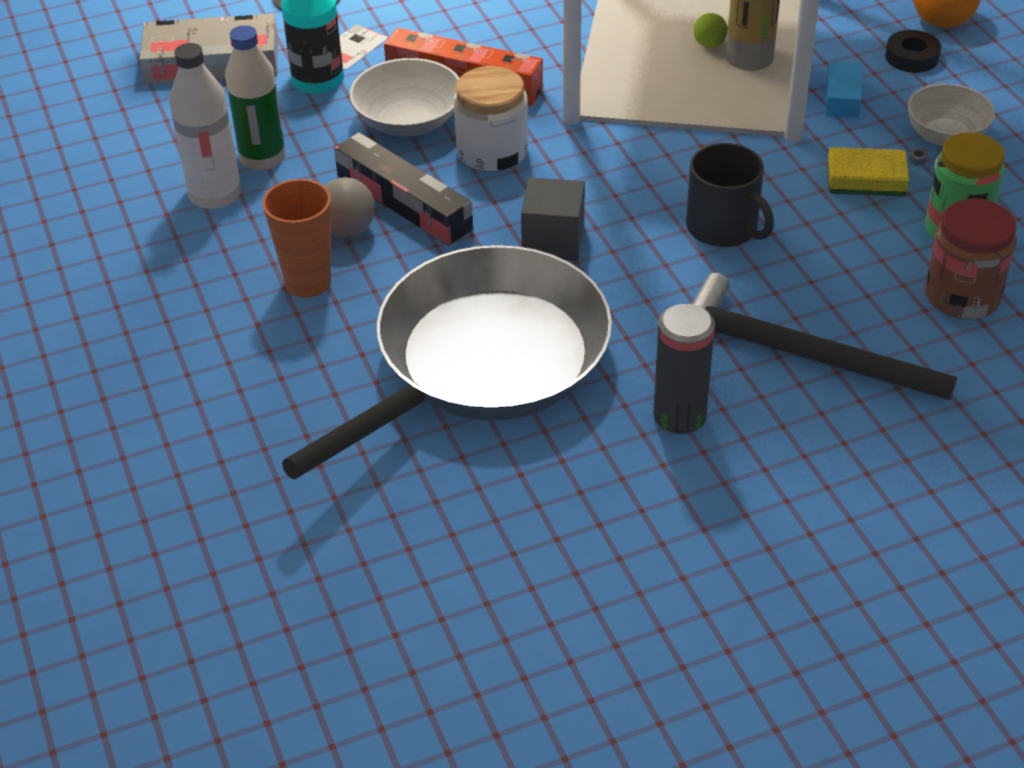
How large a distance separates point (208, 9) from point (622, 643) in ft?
3.75

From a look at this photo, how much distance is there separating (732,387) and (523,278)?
0.26 metres

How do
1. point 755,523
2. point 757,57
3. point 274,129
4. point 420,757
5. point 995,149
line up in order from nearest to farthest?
1. point 420,757
2. point 755,523
3. point 995,149
4. point 274,129
5. point 757,57

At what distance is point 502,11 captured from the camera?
2.19 metres

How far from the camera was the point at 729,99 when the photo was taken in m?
2.03

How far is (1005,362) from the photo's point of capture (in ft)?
5.63

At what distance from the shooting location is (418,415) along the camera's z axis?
1.68m

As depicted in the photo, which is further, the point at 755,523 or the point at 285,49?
the point at 285,49

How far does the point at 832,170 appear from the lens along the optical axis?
6.245 feet

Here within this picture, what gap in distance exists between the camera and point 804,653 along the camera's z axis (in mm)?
1468

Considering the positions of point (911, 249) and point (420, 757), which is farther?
point (911, 249)

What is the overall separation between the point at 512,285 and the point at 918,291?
436 millimetres

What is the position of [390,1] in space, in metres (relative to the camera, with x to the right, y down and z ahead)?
(-0.161, -0.507, 2.214)

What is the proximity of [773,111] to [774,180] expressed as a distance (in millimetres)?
124

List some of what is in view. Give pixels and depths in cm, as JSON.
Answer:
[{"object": "bottle", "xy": [254, 102], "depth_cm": 189.7}, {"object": "jar", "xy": [491, 119], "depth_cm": 189.5}]

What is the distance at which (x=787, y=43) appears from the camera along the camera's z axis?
2.11 metres

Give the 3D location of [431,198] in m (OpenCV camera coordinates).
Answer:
(-0.089, -0.206, 1.855)

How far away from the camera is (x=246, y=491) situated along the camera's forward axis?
161.4 cm
